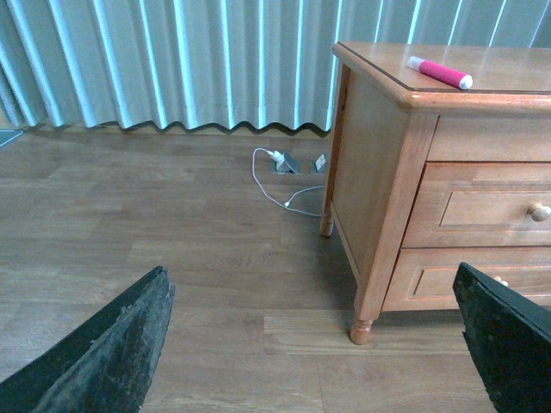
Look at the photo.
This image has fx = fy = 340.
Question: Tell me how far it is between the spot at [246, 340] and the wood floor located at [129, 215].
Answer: 58.2 cm

